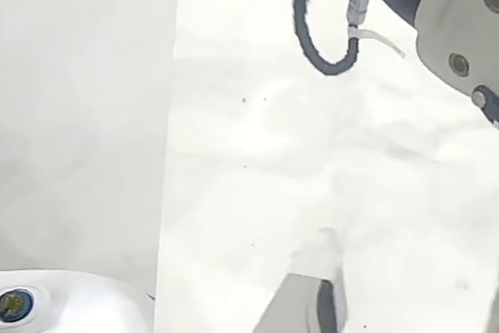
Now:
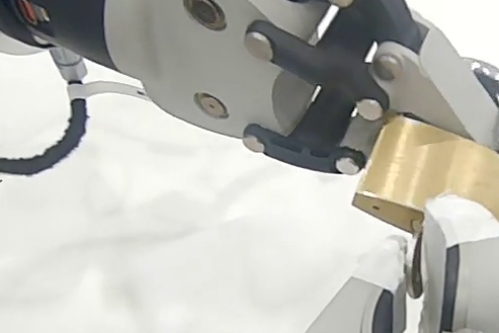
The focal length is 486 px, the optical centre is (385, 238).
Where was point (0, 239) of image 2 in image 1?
[263, 131]
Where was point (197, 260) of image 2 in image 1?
[404, 179]
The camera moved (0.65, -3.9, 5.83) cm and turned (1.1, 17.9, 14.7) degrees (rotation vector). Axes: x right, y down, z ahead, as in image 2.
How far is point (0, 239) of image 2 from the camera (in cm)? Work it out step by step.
Same point in image 1: (263, 131)
Lens distortion: too large to triangulate
Depth ≈ 29.2 cm
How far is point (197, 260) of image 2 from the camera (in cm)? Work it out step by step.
Same point in image 1: (404, 179)
Lens distortion: small
With the camera's turn undone = (404, 179) rotated by (-1.1, -17.9, -14.7) degrees = (235, 203)
Parallax in y = 203 − 260 = -57 px
Pixels from centre = 203 − 238 = -35 px
Depth = (focal length × move down − pixels from centre × move ahead) ÷ parallax = (486 × (-3.9) − (-35) × 5.83) ÷ (-57) = (-1895.4 − (-204.05)) ÷ (-57) = -1691.35 ÷ (-57) = 29.7 cm
